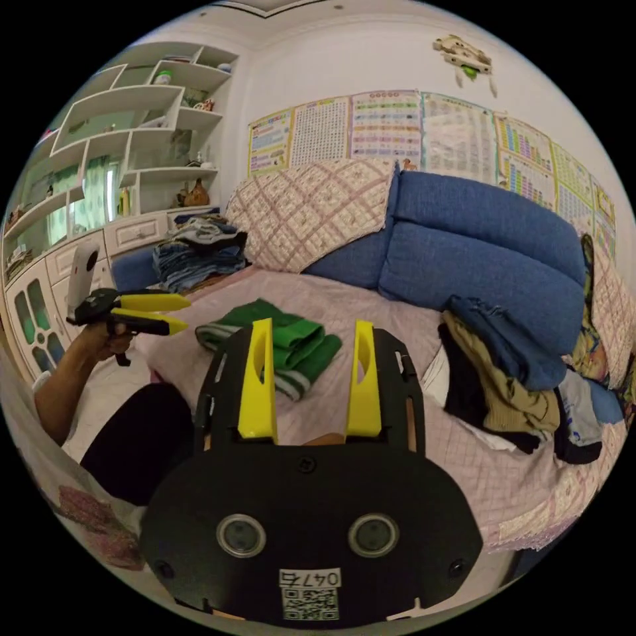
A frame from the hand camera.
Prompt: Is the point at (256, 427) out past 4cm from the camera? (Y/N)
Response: Y.

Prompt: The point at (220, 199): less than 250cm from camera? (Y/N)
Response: Y.

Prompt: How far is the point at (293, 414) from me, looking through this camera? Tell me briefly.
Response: The estimated depth of the point at (293, 414) from the camera is 33.0cm.

